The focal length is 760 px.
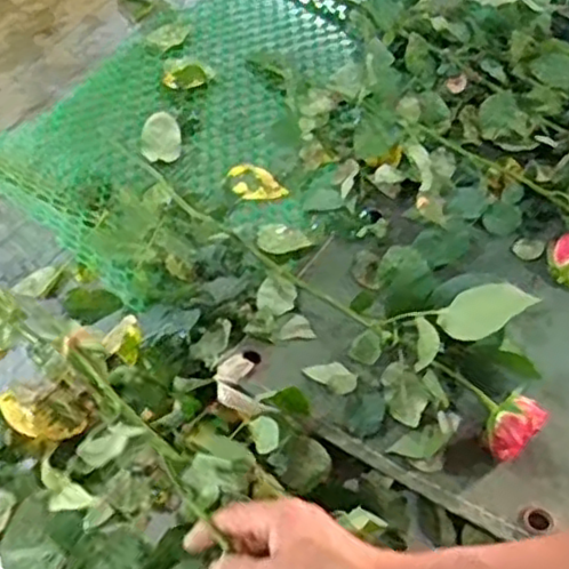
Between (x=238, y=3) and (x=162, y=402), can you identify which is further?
(x=238, y=3)

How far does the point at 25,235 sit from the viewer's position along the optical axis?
29.07 inches

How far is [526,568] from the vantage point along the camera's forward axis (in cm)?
42.2

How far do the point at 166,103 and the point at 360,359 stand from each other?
0.37 metres

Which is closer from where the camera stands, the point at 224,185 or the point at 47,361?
the point at 47,361

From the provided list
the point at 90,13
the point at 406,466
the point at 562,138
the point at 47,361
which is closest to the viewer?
the point at 406,466

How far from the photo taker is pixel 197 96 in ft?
2.74

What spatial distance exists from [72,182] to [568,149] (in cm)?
49.2

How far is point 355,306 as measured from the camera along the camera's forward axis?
2.132 ft

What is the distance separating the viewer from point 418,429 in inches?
23.96

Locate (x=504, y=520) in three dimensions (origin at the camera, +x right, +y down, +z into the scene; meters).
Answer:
(0.161, 0.173, 0.548)

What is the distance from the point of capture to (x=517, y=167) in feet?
2.46

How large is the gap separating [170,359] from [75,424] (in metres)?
0.09

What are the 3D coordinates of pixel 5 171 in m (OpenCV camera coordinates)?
(-0.264, -0.108, 0.768)

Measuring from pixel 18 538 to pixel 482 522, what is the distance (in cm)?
34.1

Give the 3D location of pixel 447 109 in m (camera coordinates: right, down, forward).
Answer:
(0.168, -0.182, 0.771)

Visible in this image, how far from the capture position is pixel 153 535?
1.945ft

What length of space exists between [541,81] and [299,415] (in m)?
0.44

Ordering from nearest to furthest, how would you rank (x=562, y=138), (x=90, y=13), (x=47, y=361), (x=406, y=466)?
(x=406, y=466) → (x=47, y=361) → (x=562, y=138) → (x=90, y=13)

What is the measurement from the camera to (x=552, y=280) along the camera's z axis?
2.245ft

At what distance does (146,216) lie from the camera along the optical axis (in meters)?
0.74

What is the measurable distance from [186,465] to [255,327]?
0.527ft

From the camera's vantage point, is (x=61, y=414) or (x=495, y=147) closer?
(x=61, y=414)
